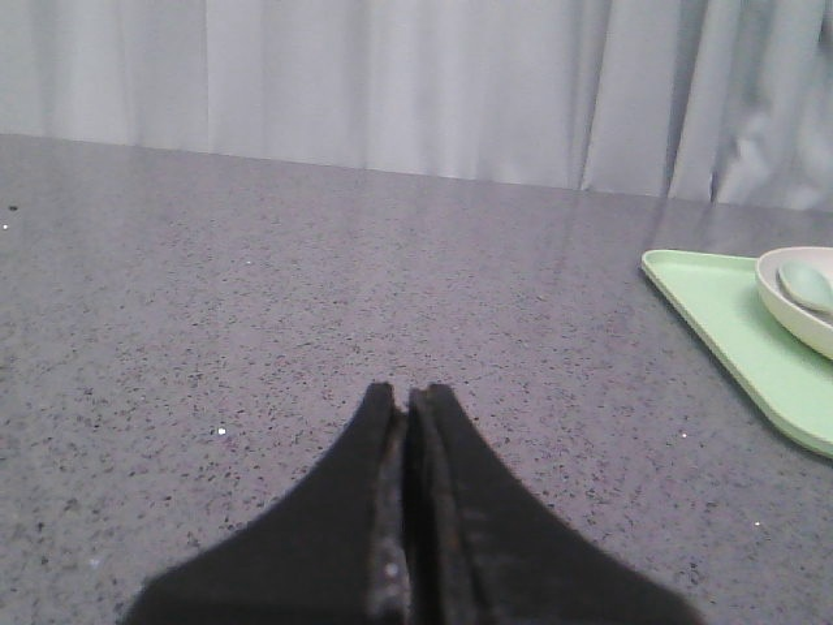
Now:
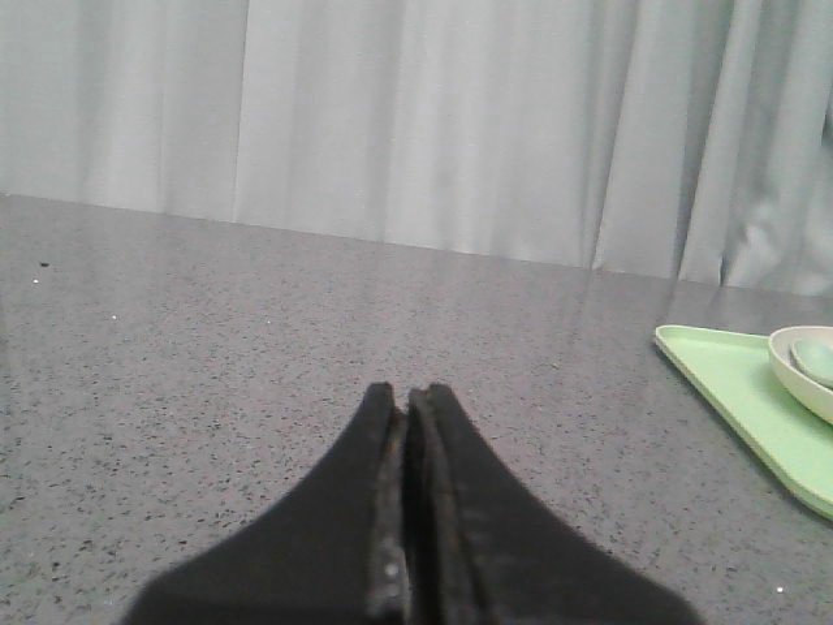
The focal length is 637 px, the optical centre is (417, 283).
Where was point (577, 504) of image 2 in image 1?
[560, 443]
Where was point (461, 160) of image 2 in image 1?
[444, 79]
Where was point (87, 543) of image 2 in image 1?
[72, 502]
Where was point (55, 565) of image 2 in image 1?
[40, 526]
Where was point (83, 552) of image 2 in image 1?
[68, 512]
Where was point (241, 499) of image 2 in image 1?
[225, 451]
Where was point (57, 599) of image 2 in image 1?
[44, 560]
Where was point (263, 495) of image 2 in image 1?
[247, 446]
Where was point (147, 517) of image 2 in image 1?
[131, 474]
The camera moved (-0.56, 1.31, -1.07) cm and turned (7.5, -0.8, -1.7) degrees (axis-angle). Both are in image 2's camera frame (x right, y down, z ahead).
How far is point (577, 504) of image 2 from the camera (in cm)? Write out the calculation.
Match in image 1: (560, 443)
Lens distortion: small
Without the rotation = (560, 443) rotated by (-7.5, 0.8, 1.7) degrees = (570, 540)
Shift in y = 540 - 504 = 36 px
Pixels from centre = 540 - 283 = 257 px
Depth = (focal length · move down - pixels from centre · move ahead) / shift = (637 · 1.31 - 257 · (-1.07)) / 36 = (834.47 - (-274.99)) / 36 = 1109.46 / 36 = 30.8 cm
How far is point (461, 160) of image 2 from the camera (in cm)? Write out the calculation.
Match in image 1: (444, 79)
Lens distortion: small
Without the rotation = (444, 79) rotated by (-7.5, 0.8, 1.7) degrees = (457, 169)
Shift in y = 169 - 160 = 9 px, too small to triangulate
Depth by eye ≈ 75.2 cm
